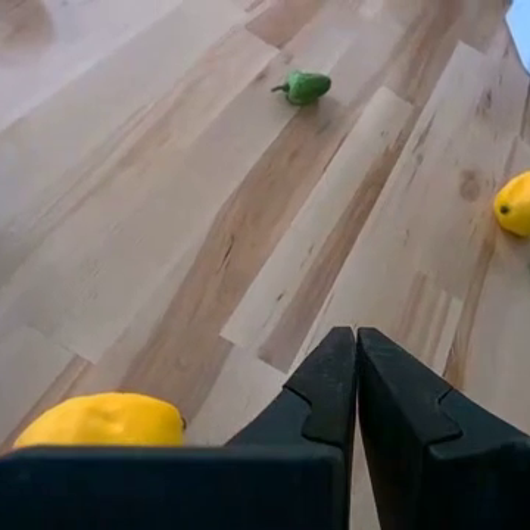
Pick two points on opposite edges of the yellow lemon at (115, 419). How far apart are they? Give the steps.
Physical span ≈ 5.8 cm
Opposite edges: (34, 421), (181, 418)
Span in pixels = √((181 - 34)² + (421 - 418)²) = 147 px
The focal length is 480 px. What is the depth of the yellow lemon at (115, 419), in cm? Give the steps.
Depth = focal length · physical span / span in pixels = 480 · 5.8 / 147 = 18.9 cm
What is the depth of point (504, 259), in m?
0.367
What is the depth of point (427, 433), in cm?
6.1
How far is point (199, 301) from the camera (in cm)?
27.4
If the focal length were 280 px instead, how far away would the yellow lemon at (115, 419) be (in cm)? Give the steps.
Depth = focal length · physical span / span in pixels = 280 · 5.8 / 147 = 11.0 cm
